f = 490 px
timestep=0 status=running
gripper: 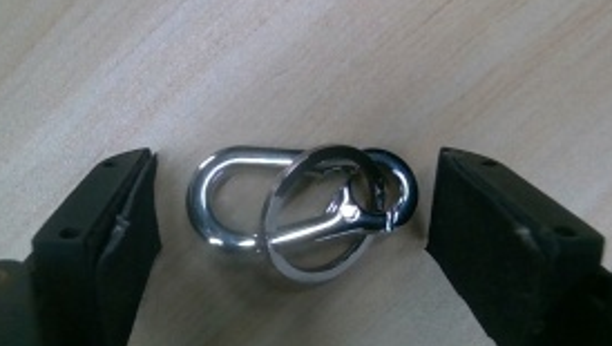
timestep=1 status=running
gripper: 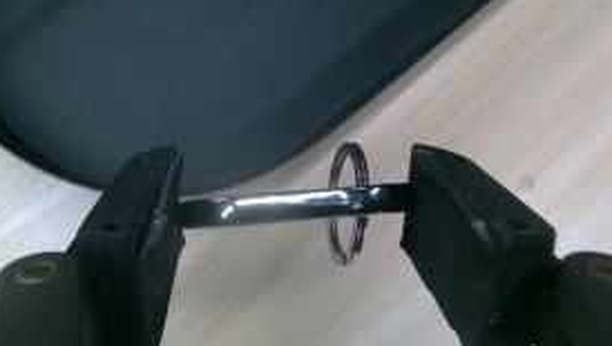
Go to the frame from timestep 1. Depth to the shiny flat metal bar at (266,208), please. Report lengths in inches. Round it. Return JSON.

{"answer_in": 4}

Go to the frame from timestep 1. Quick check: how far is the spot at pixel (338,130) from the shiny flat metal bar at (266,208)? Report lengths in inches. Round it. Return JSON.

{"answer_in": 4}

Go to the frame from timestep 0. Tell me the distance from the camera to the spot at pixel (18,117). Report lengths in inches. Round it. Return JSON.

{"answer_in": 4}

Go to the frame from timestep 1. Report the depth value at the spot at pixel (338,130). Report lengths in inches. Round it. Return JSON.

{"answer_in": 7}

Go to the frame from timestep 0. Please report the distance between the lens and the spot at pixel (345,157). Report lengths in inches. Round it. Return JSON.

{"answer_in": 4}

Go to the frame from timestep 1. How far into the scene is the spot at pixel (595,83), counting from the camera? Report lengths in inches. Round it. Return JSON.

{"answer_in": 8}

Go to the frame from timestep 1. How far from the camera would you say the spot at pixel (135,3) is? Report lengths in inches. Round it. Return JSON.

{"answer_in": 7}

